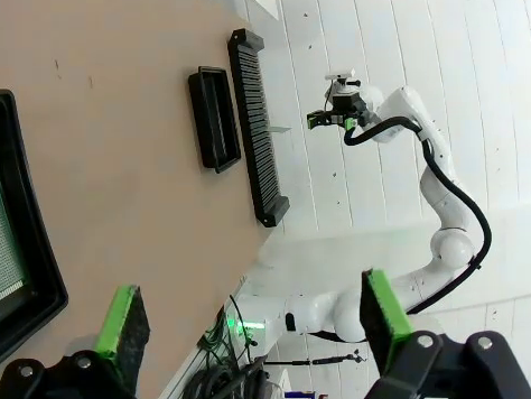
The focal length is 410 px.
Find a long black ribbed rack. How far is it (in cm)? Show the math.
Position in the image: (271, 205)
Opposite edges: (242, 30), (274, 226)
Apparent size = √((274 - 242)² + (226 - 30)²) = 199 px
Real size ≈ 47.0 cm
Depth = focal length · real size / apparent size = 410 · 47.0 / 199 = 96.8 cm
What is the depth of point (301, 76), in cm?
208.2
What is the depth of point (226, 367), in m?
0.96
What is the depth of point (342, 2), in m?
1.95
